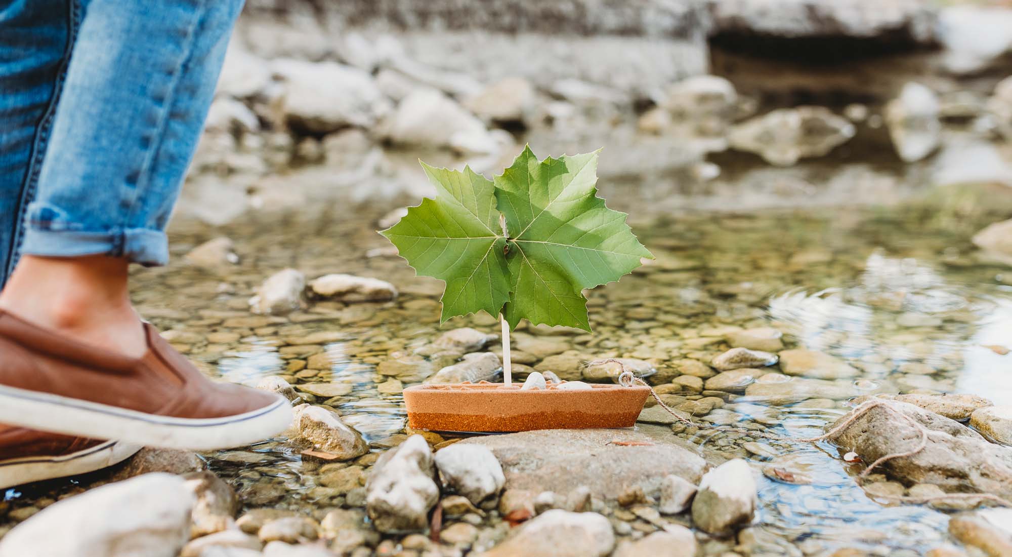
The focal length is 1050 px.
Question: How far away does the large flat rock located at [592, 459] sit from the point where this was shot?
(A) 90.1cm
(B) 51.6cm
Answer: (A)

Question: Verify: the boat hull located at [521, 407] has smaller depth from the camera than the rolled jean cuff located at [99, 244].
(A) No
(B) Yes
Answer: (A)

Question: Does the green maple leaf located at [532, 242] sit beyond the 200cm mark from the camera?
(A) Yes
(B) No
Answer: (B)

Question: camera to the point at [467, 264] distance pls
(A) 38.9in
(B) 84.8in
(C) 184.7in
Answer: (A)

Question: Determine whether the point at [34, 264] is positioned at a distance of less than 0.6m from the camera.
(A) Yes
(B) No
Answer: (B)

